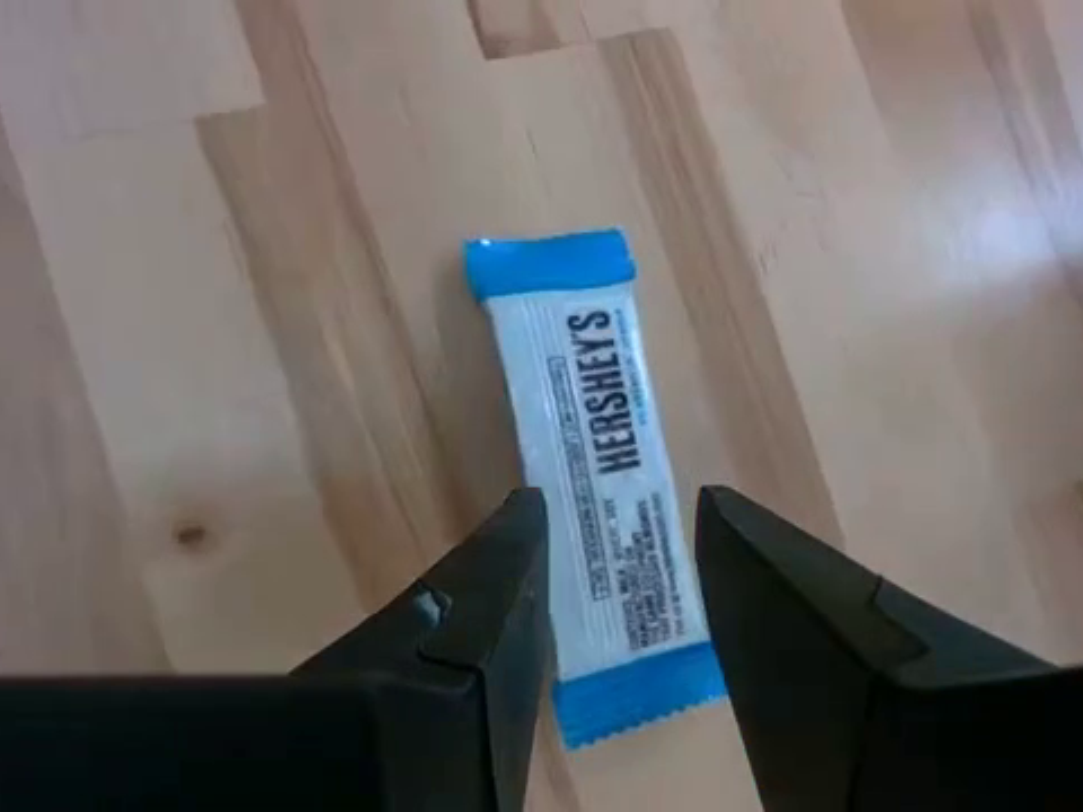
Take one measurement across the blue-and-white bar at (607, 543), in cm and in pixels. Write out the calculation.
Real size ≈ 9.3 cm
Opposite edges: (543, 237), (646, 723)
Apparent size = √((646 − 543)² + (723 − 237)²) = 497 px
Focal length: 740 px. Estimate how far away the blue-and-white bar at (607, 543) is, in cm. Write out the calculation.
Distance from the camera = focal length × real size ÷ apparent size = 740 × 9.3 ÷ 497 = 13.8 cm
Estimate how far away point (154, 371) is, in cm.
12.9
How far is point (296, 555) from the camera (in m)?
0.131
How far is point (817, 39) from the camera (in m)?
0.169
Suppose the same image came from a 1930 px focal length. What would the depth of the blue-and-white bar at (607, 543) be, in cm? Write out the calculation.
Distance from the camera = focal length × real size ÷ apparent size = 1930 × 9.3 ÷ 497 = 36.1 cm
